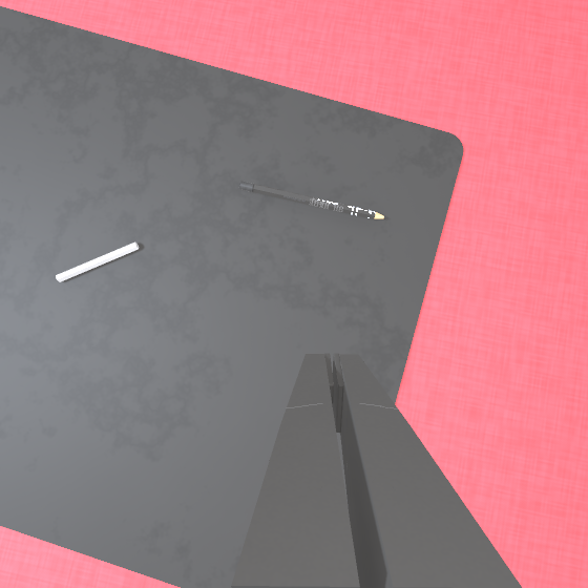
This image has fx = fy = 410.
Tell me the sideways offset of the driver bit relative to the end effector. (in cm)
18.0 cm left
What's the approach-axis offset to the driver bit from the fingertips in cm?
22.8 cm
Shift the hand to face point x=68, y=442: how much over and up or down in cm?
19.7 cm left / 17.9 cm down
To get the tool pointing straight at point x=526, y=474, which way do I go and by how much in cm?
17.7 cm right / 19.9 cm down
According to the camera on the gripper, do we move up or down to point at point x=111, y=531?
down
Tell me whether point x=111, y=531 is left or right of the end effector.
left
